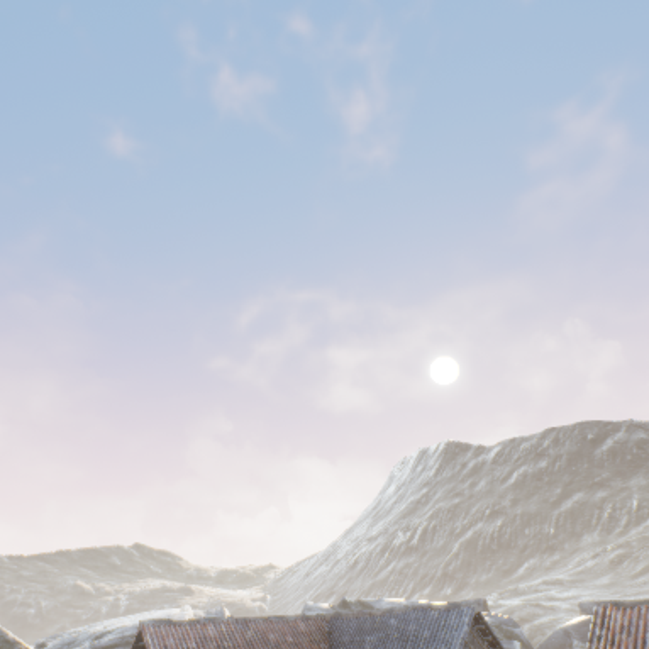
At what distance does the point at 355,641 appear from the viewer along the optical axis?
18.1 m

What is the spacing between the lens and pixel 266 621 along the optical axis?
1890 centimetres

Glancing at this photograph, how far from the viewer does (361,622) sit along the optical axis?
18809 mm

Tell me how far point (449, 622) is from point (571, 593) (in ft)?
190

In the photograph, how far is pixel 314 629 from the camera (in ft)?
63.9

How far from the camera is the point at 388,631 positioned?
684 inches

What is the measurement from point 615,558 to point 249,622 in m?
72.2

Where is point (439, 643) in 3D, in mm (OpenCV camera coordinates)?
(3497, 9865, 15442)

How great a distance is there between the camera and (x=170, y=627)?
16579mm

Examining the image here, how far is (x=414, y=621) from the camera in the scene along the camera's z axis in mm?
16921

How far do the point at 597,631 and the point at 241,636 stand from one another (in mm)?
11265

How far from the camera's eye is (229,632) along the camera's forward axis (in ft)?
57.2

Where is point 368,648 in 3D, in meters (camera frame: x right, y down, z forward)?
(1.49, 11.31, 17.27)

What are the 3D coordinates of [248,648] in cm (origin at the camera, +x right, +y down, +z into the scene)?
(-268, 1135, 1713)

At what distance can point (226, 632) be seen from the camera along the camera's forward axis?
686 inches

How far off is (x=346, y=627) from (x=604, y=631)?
9.48m
